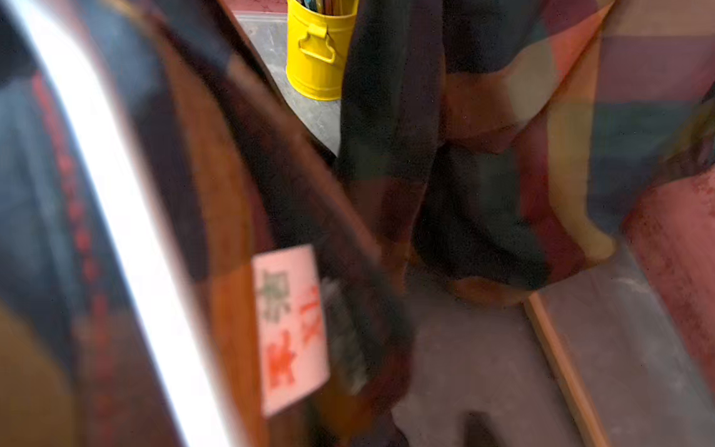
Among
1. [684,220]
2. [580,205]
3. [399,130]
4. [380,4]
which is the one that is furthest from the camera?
[684,220]

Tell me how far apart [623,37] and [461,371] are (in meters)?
0.289

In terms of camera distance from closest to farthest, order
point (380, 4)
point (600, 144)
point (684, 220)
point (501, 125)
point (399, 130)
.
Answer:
point (380, 4), point (399, 130), point (501, 125), point (600, 144), point (684, 220)

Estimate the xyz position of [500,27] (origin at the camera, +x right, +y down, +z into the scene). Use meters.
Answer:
(0.089, -0.114, 0.250)

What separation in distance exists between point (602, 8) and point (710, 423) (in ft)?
1.258

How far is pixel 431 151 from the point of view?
9.79 inches

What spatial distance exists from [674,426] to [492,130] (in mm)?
325

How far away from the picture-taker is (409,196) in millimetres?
267

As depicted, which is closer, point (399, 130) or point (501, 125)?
point (399, 130)

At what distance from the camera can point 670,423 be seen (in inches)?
15.35

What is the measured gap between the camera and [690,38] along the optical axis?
26.9cm

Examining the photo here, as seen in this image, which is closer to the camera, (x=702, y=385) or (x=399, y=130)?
(x=399, y=130)

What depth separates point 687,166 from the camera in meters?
0.406

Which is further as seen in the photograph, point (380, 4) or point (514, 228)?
point (514, 228)

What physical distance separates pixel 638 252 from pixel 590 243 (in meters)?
0.194

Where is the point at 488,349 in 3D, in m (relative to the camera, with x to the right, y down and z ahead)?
(0.127, 0.111, 0.403)

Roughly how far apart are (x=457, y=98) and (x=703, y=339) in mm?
370

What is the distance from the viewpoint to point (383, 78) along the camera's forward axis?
213 millimetres

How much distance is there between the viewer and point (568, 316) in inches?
16.93

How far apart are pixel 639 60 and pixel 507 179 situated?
0.123 metres

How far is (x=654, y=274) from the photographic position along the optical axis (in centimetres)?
47.3

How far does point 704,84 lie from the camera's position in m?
0.285

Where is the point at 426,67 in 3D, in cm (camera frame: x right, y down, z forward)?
(3.5, -7.3, 20.6)
